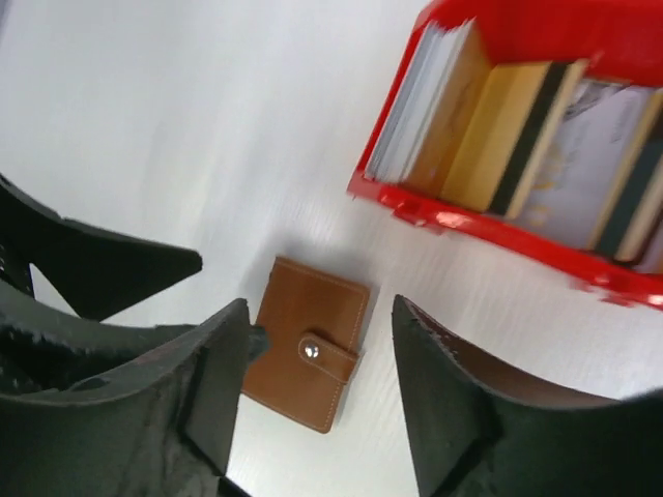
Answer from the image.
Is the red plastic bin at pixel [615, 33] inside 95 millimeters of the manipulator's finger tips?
No.
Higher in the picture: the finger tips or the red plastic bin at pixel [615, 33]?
In the picture, the red plastic bin at pixel [615, 33] appears higher than the finger tips.
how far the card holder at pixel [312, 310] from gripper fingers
Measured at the fingertips, my distance to the card holder at pixel [312, 310] is 132 millimeters.
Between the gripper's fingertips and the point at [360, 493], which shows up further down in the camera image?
The point at [360, 493] is further down in the camera image.
